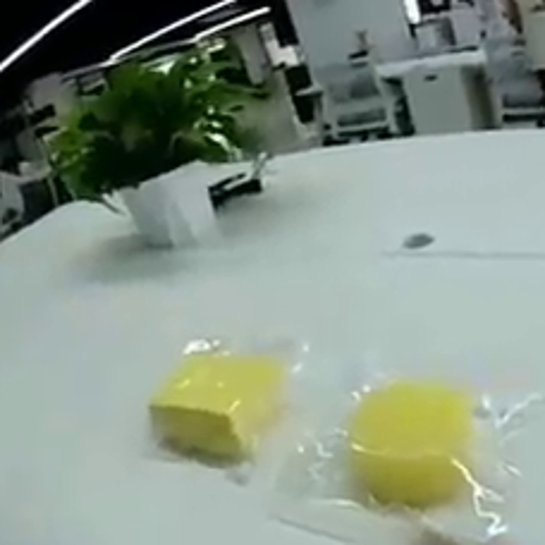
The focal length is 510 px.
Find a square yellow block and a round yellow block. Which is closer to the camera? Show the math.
Square yellow block: pixel (216, 400), depth ~ 36.8 cm
Round yellow block: pixel (412, 443), depth ~ 27.3 cm
Depths: 27.3 < 36.8
Closer to the camera: round yellow block
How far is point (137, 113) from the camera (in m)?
0.73
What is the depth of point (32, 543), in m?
0.35
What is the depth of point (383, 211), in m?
0.70
